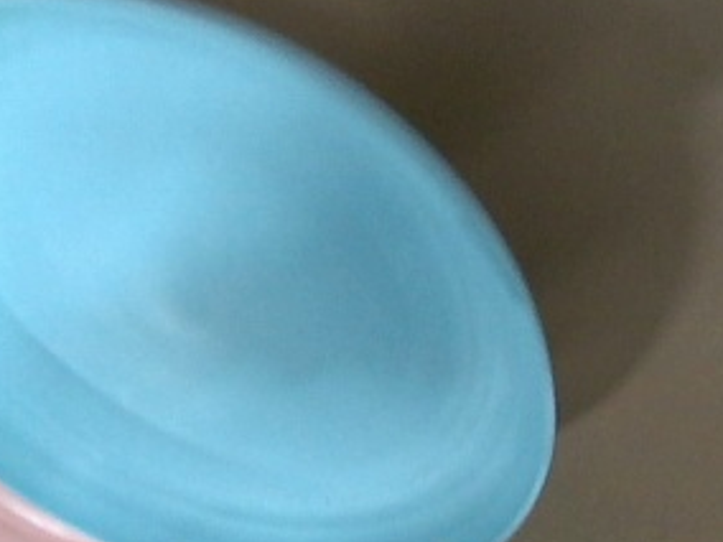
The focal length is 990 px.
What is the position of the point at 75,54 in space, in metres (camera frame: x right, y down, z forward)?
(-0.069, -0.052, 0.238)

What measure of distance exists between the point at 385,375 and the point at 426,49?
0.293 ft

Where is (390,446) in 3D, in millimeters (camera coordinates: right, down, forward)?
(9, 50, 285)

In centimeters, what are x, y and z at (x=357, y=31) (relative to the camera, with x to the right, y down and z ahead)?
(-0.1, -5.9, 24.2)

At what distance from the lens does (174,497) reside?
30.9cm

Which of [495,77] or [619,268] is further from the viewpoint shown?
[619,268]

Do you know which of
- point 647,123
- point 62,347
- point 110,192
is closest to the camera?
point 647,123

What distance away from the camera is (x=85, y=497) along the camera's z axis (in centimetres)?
30.8

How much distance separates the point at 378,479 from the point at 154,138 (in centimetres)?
11.8

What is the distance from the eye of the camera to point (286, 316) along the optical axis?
0.271 m

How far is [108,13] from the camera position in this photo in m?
0.228

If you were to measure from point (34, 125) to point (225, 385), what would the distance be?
9.1cm

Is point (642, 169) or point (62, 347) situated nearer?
point (642, 169)

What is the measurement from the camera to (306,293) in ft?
0.870

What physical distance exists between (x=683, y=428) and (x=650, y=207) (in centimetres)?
7.7

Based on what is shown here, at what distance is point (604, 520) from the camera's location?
0.318m

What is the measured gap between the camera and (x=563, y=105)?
0.240 m

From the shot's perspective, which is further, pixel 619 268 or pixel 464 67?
pixel 619 268

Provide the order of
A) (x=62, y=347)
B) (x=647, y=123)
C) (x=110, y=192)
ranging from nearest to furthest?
1. (x=647, y=123)
2. (x=110, y=192)
3. (x=62, y=347)

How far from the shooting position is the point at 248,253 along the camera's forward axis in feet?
0.863

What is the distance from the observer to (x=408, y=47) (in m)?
0.241

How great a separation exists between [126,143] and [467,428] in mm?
118

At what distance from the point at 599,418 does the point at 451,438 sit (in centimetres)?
5.1
